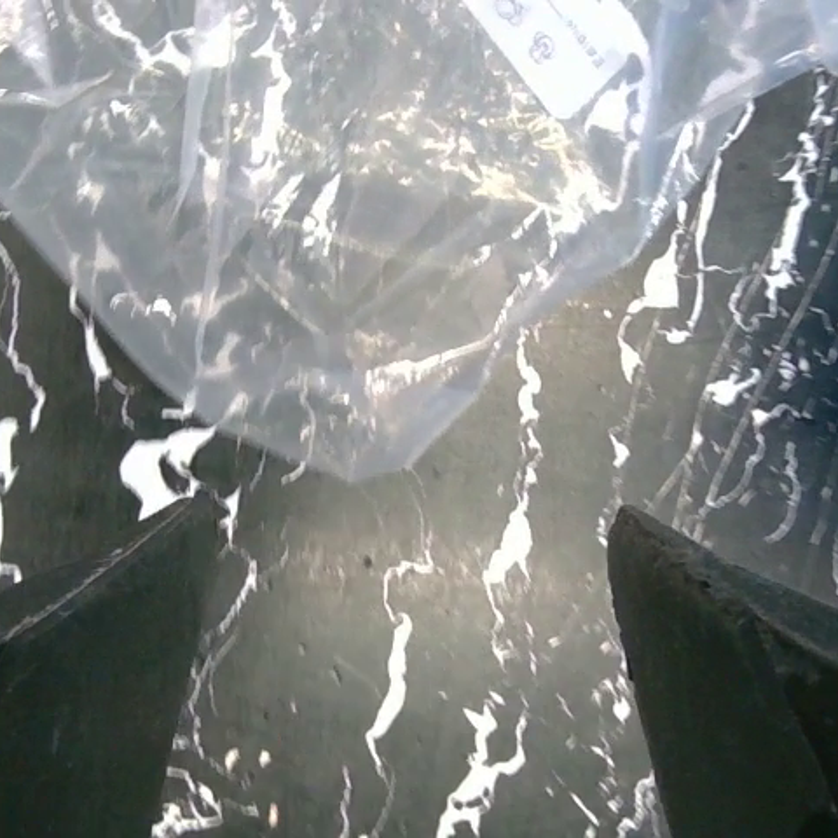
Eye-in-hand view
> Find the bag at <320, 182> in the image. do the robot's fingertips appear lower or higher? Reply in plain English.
In the image, the robot's fingertips appear lower than the bag at <320, 182>.
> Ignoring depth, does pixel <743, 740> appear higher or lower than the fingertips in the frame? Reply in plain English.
In the frame, pixel <743, 740> appears lower than the fingertips.
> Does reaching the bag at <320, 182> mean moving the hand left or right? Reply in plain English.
Relative to my fingers, the bag at <320, 182> is on my left.
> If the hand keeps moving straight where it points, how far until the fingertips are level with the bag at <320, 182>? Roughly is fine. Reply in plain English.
The approach depth from the fingertips to the bag at <320, 182> is about 14 centimetres.
